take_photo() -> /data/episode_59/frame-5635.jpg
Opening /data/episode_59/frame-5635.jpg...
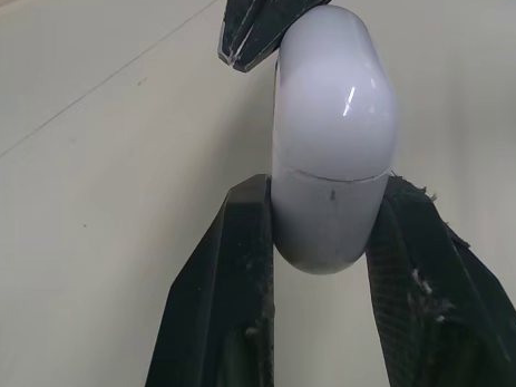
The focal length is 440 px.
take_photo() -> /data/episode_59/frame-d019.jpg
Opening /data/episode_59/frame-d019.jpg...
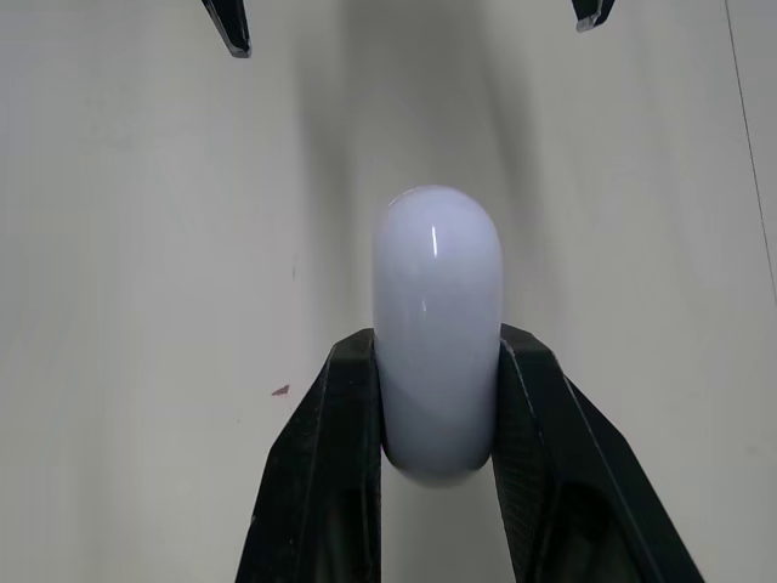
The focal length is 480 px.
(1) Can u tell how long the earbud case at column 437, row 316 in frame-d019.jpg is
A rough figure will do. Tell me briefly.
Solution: About 49 millimeters.
